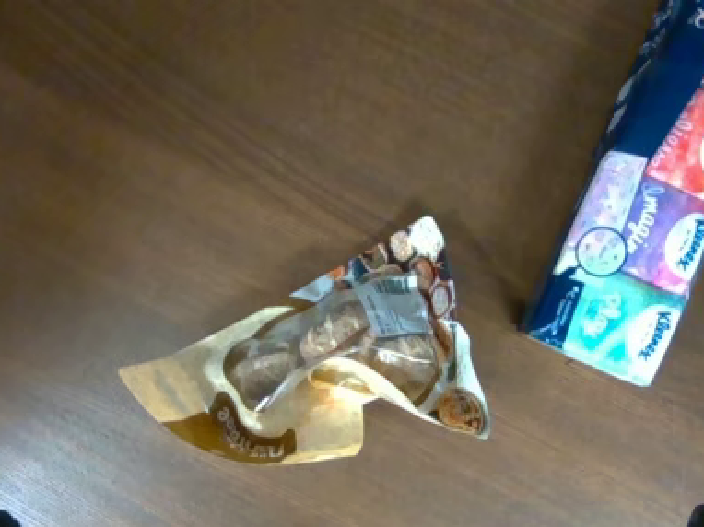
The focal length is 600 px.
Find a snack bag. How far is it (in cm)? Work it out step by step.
Position in the image: (260, 393)
Edge pixels: (210, 450), (460, 324)
Size in the image = √((460 − 210)² + (450 − 324)²) = 280 px
True size ≈ 16.3 cm
Depth = focal length × true size ÷ size in the image = 600 × 16.3 ÷ 280 = 34.9 cm
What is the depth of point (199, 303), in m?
0.398
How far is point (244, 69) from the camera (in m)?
0.389
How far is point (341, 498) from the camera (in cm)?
40.0
